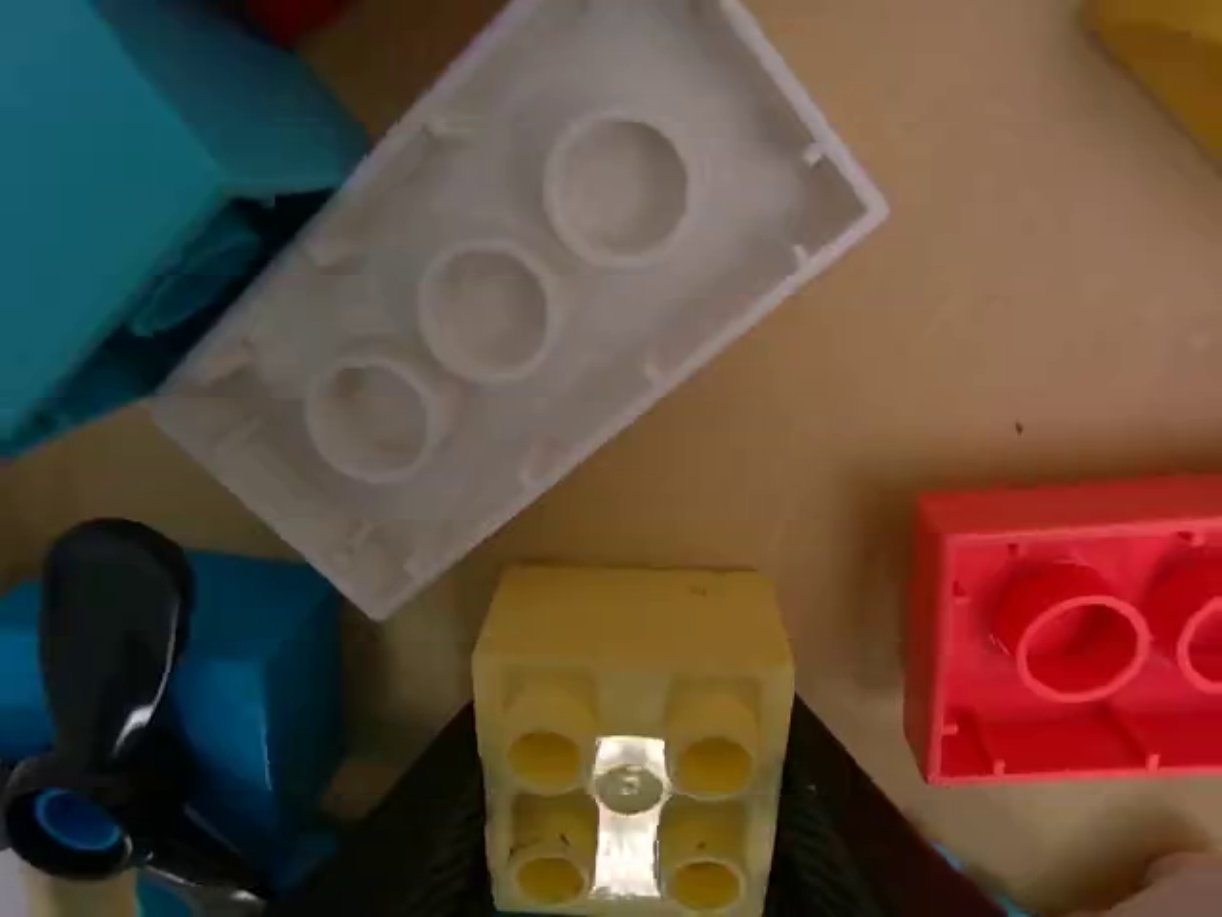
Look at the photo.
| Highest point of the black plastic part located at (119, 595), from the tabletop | 28 millimetres |
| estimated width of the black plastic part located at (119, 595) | 13 millimetres |
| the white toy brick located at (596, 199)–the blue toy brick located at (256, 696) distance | 62 millimetres |
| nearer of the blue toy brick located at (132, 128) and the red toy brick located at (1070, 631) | the blue toy brick |
